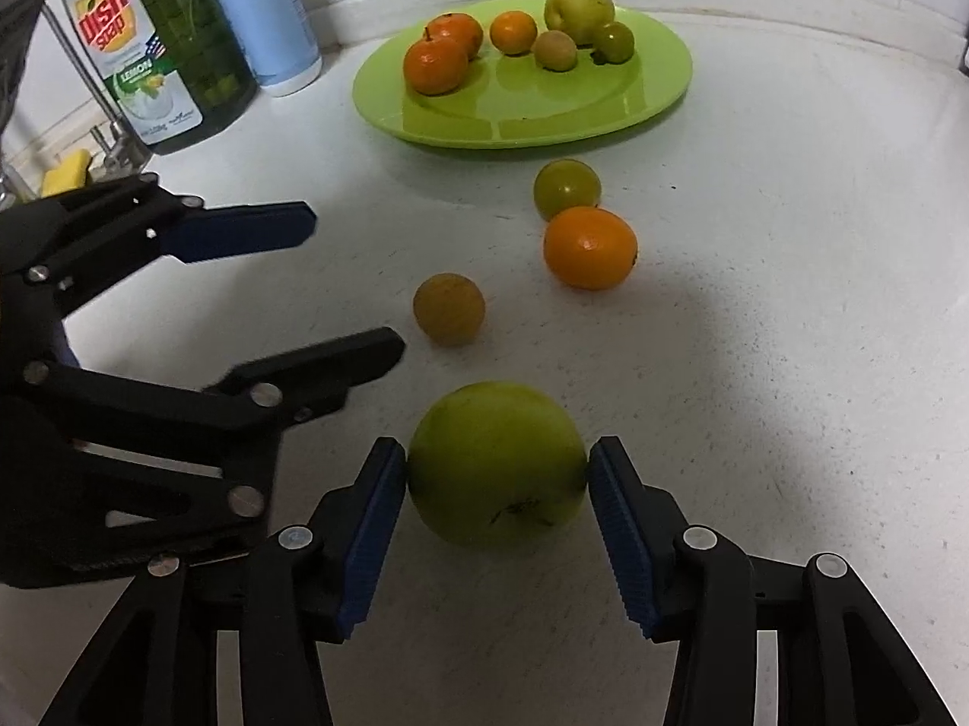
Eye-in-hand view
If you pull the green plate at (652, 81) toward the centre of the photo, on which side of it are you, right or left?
Left.
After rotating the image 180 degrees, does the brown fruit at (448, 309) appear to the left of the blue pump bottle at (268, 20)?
Yes.
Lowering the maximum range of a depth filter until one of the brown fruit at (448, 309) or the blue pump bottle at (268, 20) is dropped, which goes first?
The blue pump bottle.
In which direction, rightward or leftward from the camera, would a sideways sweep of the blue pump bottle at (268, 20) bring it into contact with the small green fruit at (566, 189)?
Rightward.
